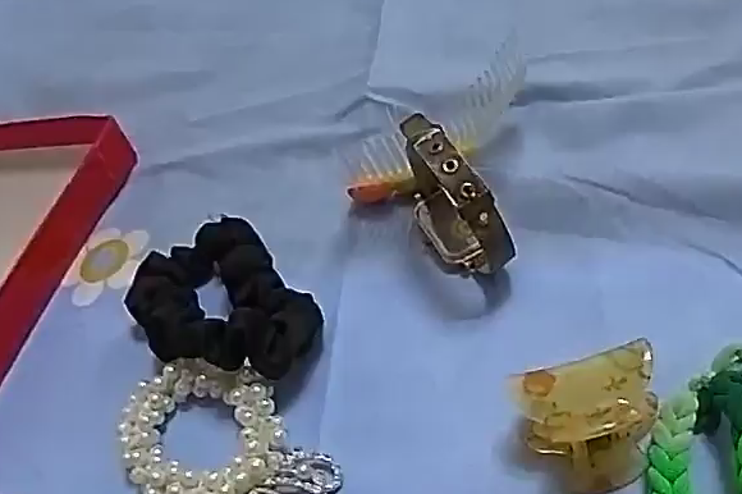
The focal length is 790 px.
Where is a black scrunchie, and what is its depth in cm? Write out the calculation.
Pixel: (271, 325)
Endpoints: (163, 361), (273, 266)
Apparent size = √((273 − 163)² + (361 − 266)²) = 145 px
Physical size ≈ 5.2 cm
Distance from the camera = focal length × physical size / apparent size = 790 × 5.2 / 145 = 28.3 cm
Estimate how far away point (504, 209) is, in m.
0.284
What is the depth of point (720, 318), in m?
0.232
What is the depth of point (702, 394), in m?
0.207
